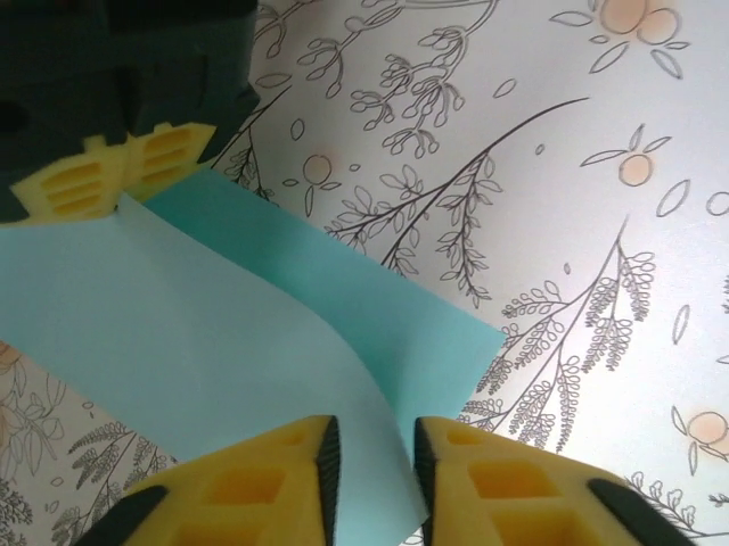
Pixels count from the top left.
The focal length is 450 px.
The distance between the camera and pixel (665, 511) comes out to 125 mm.
Relative to the camera, pixel (632, 321) sits at a depth of 122 mm.
Comparing how far pixel (214, 388) and pixel (229, 472) are from the camera, the nearer is pixel (229, 472).
Pixel (64, 337) lies at a distance from pixel (280, 275) of about 83 mm.
